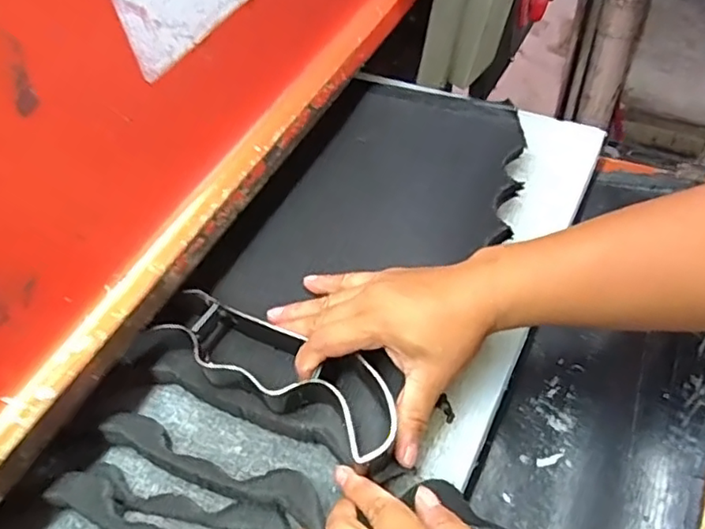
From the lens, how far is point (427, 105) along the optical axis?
23.93 inches

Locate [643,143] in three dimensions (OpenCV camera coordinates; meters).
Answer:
(1.004, -0.418, 2.078)

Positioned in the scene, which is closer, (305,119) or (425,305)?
(425,305)

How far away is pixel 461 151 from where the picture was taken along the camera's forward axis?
587 millimetres

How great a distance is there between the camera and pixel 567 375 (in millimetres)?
484

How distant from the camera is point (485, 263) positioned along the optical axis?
1.327 ft

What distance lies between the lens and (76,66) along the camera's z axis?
0.332m

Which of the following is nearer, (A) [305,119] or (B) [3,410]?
(B) [3,410]

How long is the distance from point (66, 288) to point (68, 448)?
134 mm

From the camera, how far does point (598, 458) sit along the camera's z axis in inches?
17.13

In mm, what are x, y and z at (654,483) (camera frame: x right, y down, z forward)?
(201, 146, 407)

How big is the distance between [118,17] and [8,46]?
70 mm

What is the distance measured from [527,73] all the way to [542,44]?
0.296 ft

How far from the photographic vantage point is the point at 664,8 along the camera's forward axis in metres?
1.709

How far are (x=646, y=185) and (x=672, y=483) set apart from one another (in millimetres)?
297

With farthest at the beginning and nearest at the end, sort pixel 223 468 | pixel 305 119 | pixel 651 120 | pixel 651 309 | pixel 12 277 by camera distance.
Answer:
pixel 651 120
pixel 305 119
pixel 223 468
pixel 651 309
pixel 12 277

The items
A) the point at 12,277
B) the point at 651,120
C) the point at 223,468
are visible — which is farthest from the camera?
the point at 651,120

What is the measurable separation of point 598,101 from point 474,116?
1.614 metres

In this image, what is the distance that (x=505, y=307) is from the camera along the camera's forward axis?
0.392m

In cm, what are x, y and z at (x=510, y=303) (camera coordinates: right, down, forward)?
(10.2, 2.5, 39.2)

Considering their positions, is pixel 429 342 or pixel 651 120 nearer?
pixel 429 342

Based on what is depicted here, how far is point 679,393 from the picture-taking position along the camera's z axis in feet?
1.450

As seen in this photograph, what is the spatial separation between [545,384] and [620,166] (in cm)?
26.4
